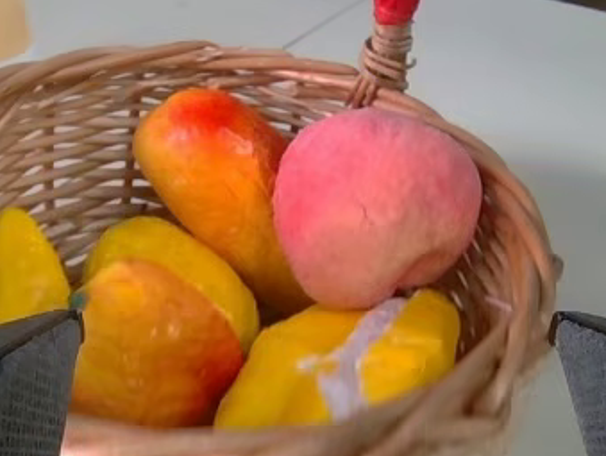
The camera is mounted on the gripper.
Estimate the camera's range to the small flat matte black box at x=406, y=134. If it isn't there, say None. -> None
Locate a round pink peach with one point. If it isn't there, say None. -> x=378, y=206
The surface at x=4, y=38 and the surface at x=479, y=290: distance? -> about 340 mm
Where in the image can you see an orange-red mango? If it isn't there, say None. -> x=213, y=176
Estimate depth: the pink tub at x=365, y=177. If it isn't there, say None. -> None
